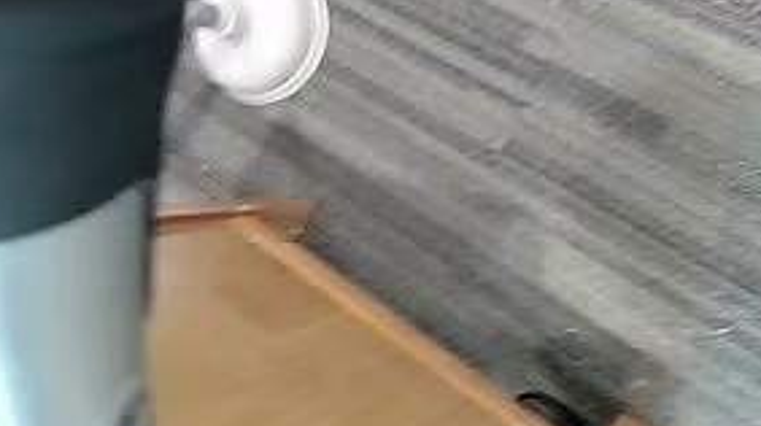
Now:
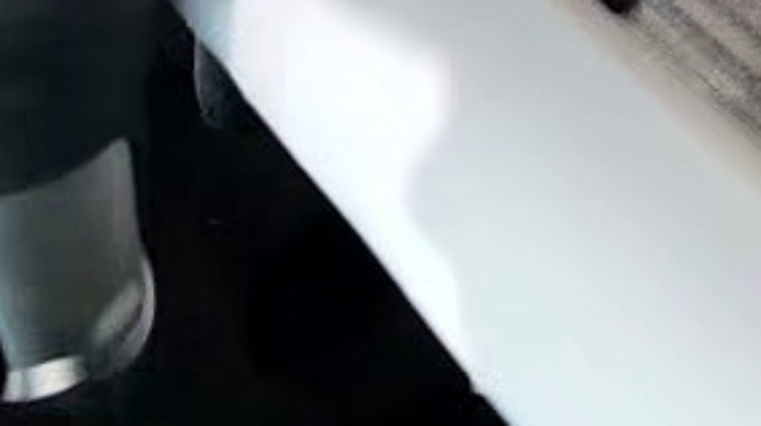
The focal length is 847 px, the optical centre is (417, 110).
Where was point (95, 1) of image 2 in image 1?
on the gripper
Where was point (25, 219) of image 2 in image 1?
on the gripper
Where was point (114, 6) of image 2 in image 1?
on the gripper
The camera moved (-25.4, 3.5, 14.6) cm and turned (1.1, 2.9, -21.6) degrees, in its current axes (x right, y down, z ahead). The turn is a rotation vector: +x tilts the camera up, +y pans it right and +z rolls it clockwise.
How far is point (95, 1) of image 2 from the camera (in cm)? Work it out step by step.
Same point in image 1: it moves with the camera, so can't triangulate
Depth ≈ 6.2 cm
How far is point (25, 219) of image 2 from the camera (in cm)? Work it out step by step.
Same point in image 1: it moves with the camera, so can't triangulate
Depth ≈ 7.2 cm
